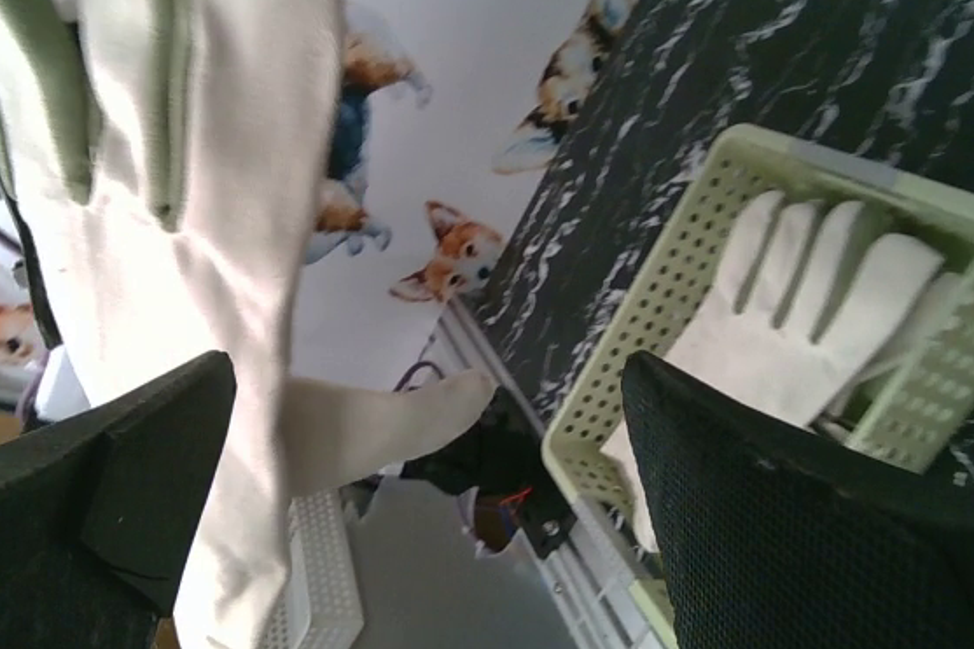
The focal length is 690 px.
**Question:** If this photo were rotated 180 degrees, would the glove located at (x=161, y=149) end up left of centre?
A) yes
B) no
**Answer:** B

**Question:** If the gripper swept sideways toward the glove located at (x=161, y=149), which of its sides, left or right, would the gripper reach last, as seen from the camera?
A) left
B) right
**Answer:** A

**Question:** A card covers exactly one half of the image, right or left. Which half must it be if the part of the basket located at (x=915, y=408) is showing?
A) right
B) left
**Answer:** B

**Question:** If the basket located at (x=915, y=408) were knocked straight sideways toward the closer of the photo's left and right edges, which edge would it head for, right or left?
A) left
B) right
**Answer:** B

